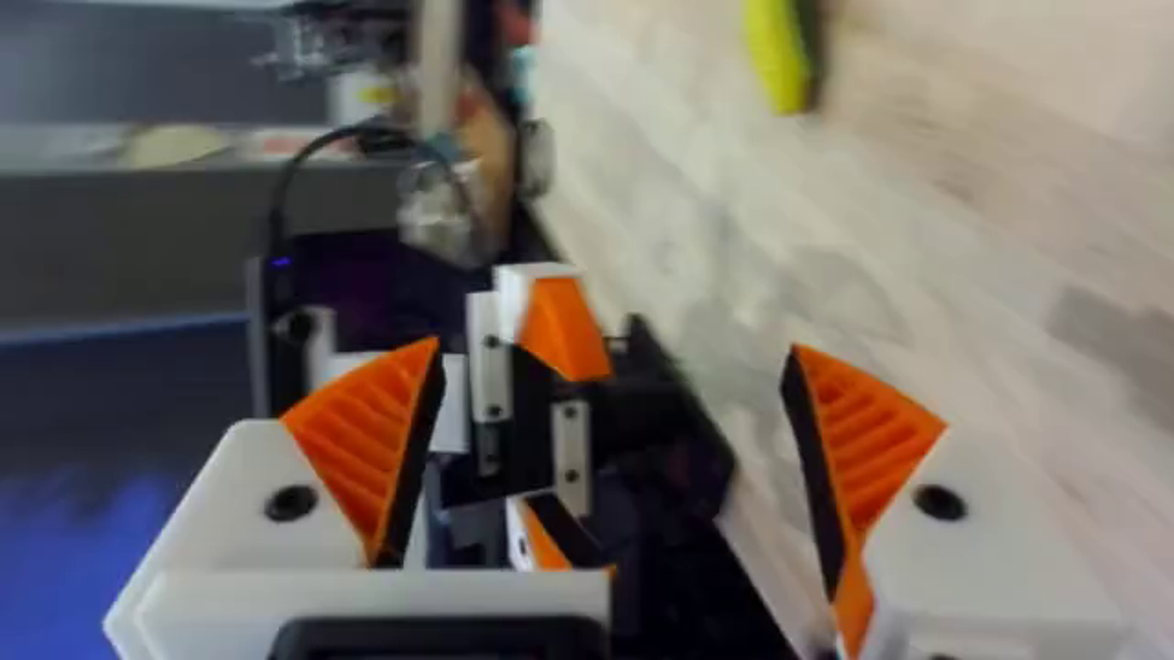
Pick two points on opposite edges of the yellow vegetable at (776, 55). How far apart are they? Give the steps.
Actual span: about 2.8 cm
Opposite edges: (752, 62), (803, 49)
Span in the image = sqrt((803 - 752)^2 + (62 - 49)^2) = 53 px
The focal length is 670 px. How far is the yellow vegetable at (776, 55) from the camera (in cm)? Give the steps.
Distance from the camera = focal length * actual span / span in the image = 670 * 2.8 / 53 = 35.4 cm
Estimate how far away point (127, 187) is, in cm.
300.9
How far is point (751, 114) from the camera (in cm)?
44.1
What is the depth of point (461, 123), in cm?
190.0
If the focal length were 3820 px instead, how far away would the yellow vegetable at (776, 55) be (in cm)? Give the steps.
Distance from the camera = focal length * actual span / span in the image = 3820 * 2.8 / 53 = 201.8 cm
